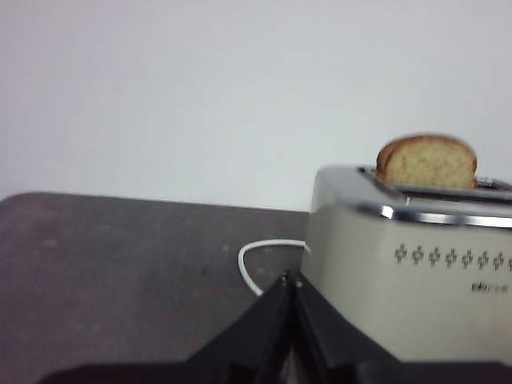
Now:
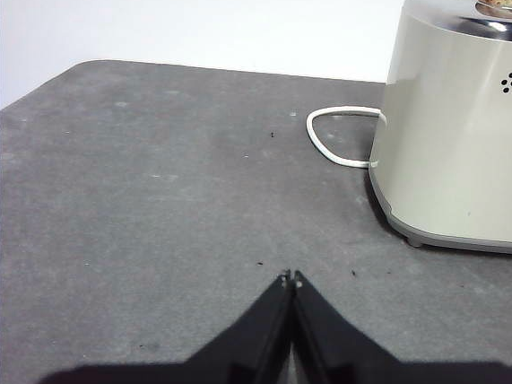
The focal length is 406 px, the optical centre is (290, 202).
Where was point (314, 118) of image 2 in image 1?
[245, 253]
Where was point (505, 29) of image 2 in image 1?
[393, 212]
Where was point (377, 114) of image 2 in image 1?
[303, 246]
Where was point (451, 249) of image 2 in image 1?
out of view
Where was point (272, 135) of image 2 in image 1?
[203, 272]
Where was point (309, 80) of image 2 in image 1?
[242, 211]
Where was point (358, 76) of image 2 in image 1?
[286, 207]
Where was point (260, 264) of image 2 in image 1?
out of view
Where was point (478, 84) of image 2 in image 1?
[377, 253]
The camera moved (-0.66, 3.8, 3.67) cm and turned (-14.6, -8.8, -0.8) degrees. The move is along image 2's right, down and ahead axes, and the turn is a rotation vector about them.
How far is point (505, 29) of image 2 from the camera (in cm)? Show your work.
Same point in image 1: (393, 212)
Lens distortion: small
Corrected for the turn = (393, 212) rotated by (14.6, 8.8, 0.8) degrees = (467, 106)
Disparity in y = 106 - 29 = 77 px
Pixels from centre = 106 - 202 = -96 px
Depth = (focal length * move down - pixels from centre * move ahead) / disparity = (406 * 3.8 - (-96) * 3.67) / 77 = (1542.8 - (-352.32)) / 77 = 1895.12 / 77 = 24.6 cm
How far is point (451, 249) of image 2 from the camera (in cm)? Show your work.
Same point in image 1: out of view, so can't triangulate
Estimated depth: about 35.6 cm
